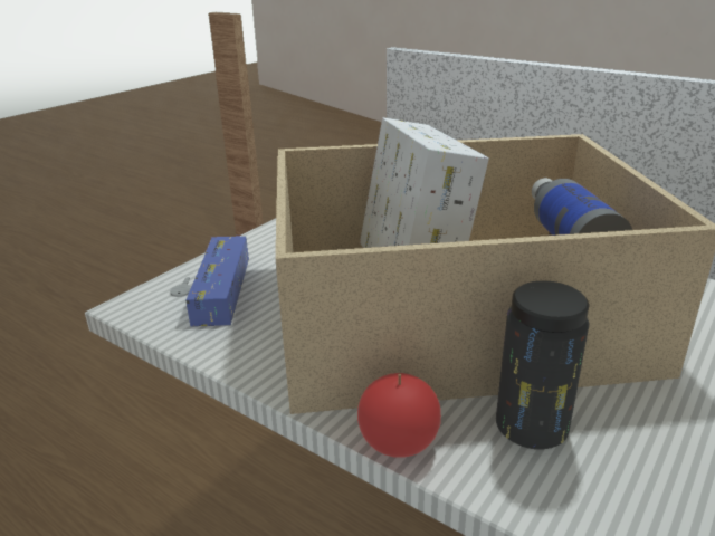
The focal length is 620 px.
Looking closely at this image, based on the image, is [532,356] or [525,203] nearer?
[532,356]

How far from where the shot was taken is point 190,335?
725 millimetres

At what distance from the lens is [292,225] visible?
826 millimetres

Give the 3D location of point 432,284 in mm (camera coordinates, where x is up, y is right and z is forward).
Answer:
(-14, 67, 549)

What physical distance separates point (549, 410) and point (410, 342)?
0.135 metres

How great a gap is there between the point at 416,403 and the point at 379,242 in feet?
0.802

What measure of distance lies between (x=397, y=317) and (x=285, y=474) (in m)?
1.145

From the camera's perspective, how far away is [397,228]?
0.648 metres

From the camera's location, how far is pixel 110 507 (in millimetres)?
1504

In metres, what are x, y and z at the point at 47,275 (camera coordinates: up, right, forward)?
(-0.029, -1.251, 2.539)

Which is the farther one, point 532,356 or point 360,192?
point 360,192

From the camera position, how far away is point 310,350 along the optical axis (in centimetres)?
56.9

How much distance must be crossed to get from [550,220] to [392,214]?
168mm

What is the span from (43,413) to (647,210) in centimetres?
173.7

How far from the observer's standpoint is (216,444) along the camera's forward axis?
1.677m

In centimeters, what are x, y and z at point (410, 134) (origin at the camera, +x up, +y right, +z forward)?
(13.9, 5.6, 64.8)

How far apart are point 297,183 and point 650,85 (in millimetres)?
548

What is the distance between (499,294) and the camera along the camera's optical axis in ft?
1.844

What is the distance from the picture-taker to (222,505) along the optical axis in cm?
149.9

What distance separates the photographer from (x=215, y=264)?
79.9 centimetres
